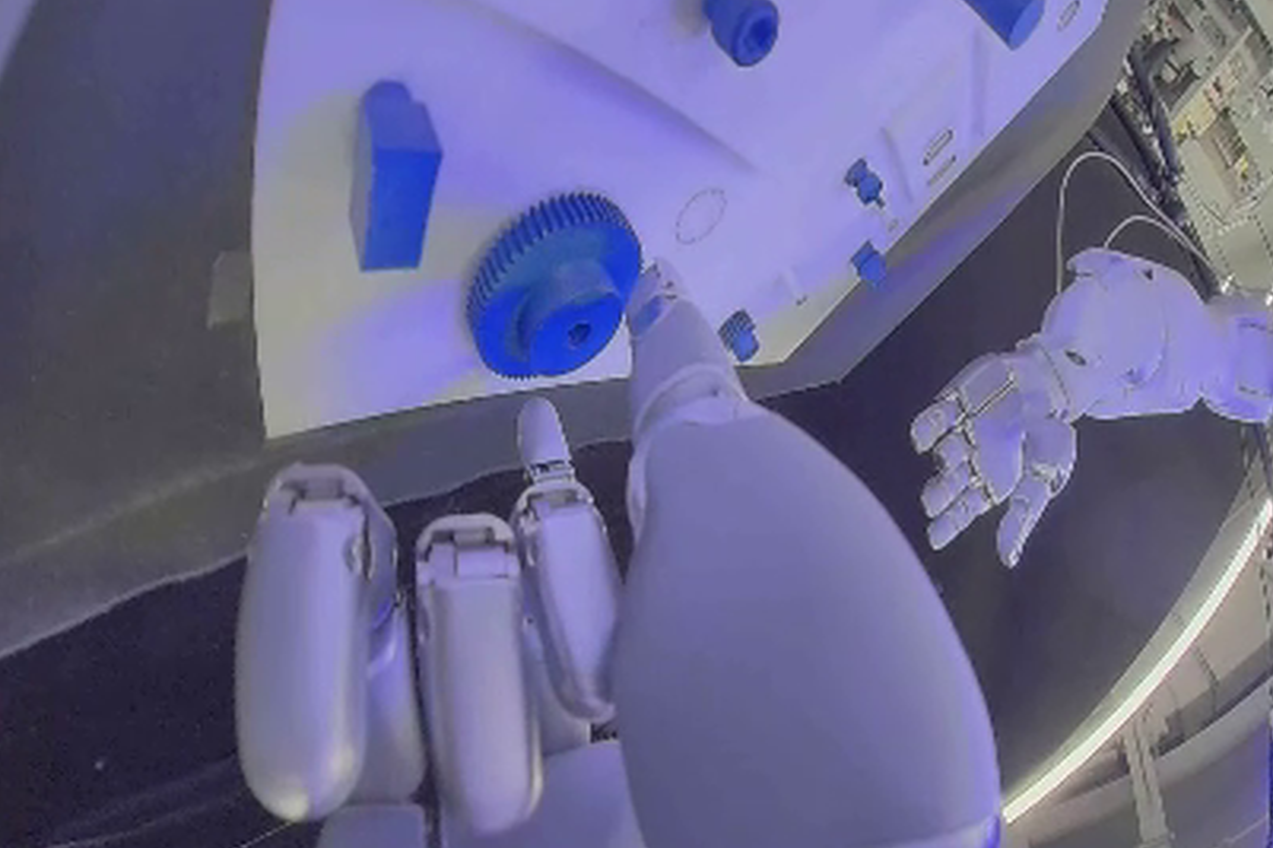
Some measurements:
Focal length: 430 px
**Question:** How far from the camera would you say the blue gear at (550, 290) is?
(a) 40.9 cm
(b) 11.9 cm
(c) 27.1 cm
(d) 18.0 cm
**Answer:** (b) 11.9 cm

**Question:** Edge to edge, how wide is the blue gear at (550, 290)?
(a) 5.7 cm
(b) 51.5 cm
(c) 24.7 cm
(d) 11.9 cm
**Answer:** (a) 5.7 cm

